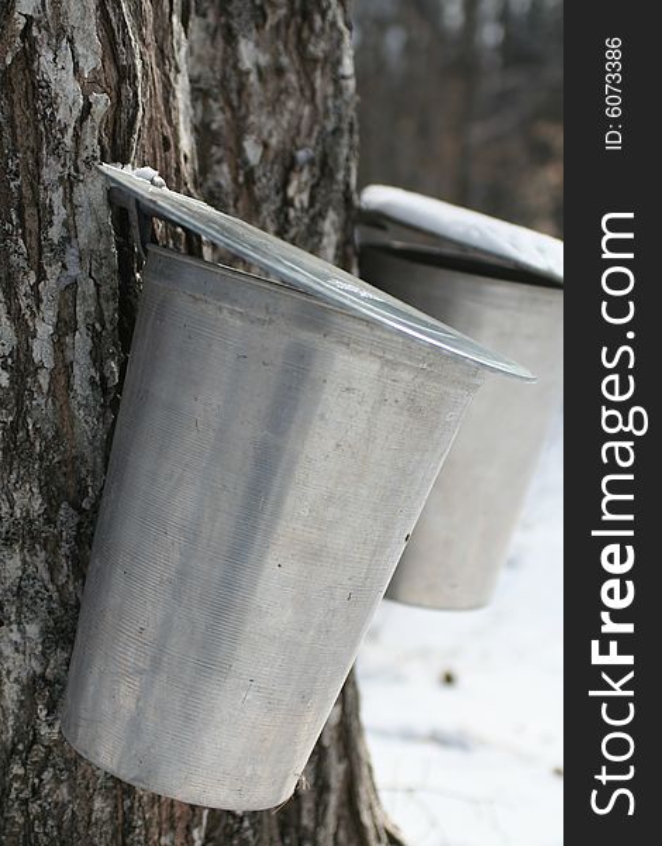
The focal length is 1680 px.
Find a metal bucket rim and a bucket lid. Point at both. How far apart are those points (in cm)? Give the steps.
Metal bucket rim: pixel (290, 292), depth: about 106.1 cm
Bucket lid: pixel (299, 265), depth: about 104.5 cm
Gap in the image plane: about 1.6 cm
Depth gap = 106.1 - 104.5 = 1.6 cm
Straight-line distance = sqrt(gap in the image plane^2 + depth gap^2) = sqrt(1.6^2 + 1.6^2) = 2.3 cm
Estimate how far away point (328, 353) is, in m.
1.069
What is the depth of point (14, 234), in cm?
116.3
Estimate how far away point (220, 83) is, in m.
1.557
